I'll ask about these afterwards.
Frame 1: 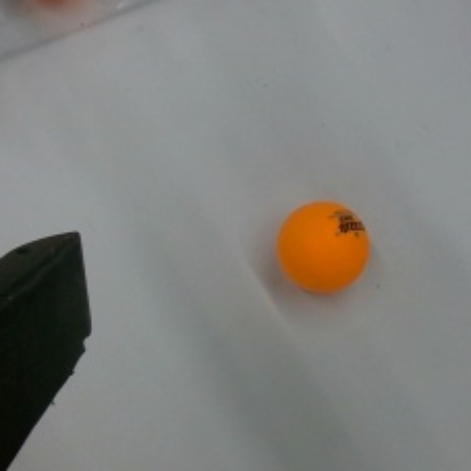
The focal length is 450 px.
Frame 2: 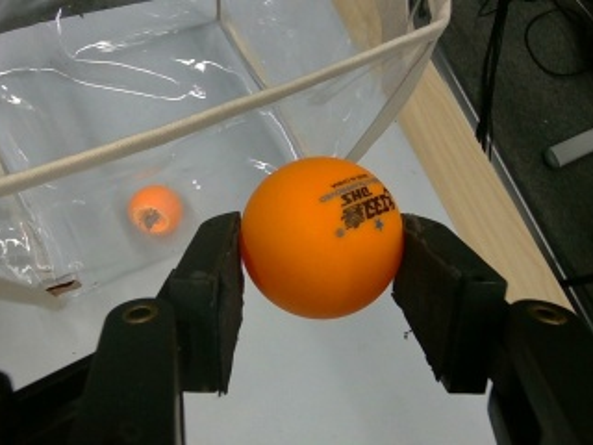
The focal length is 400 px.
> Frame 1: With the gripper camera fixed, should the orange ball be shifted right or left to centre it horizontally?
left
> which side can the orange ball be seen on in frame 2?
left
